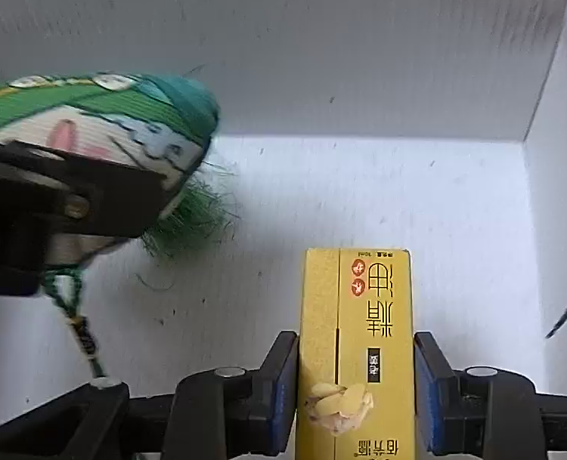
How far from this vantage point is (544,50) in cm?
20.2

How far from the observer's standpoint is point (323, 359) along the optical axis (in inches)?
5.17

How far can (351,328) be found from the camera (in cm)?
13.4

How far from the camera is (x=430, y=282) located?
0.755 ft

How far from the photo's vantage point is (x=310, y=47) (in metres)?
0.223

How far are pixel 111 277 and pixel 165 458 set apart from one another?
7.41 inches

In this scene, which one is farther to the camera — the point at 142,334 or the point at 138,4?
the point at 142,334

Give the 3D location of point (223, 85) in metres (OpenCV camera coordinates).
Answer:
(-0.028, -0.065, 0.249)

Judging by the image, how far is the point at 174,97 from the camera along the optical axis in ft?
0.526

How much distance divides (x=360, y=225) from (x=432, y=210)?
33 millimetres

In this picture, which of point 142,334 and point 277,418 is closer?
point 277,418

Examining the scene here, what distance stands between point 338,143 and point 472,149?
6.5 centimetres

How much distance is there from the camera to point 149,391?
0.222 m

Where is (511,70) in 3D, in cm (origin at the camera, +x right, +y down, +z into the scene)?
(9.4, -6.7, 21.5)

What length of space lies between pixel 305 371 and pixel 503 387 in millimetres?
53

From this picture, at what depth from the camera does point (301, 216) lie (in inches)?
9.92

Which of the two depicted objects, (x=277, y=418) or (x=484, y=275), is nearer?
(x=277, y=418)
